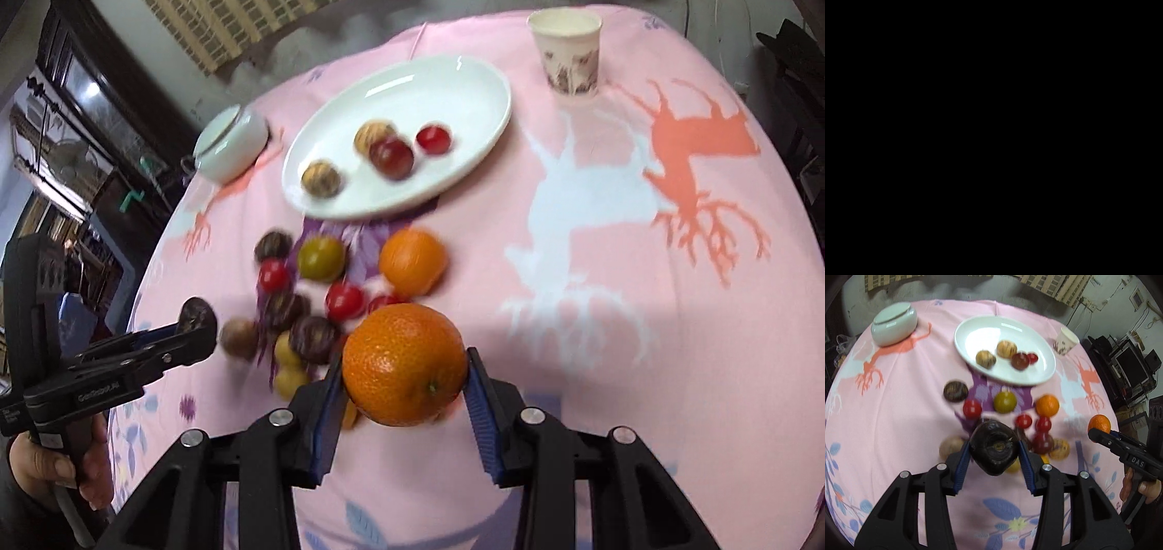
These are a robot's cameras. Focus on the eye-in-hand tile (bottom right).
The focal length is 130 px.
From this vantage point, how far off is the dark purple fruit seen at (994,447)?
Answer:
Approximately 104 millimetres.
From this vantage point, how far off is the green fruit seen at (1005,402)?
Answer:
Approximately 207 millimetres.
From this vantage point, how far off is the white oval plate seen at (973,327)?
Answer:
Approximately 289 millimetres.
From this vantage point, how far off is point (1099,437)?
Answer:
Approximately 137 millimetres.
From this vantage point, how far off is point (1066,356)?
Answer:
Approximately 370 millimetres.
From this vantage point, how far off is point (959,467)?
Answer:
Approximately 80 millimetres.
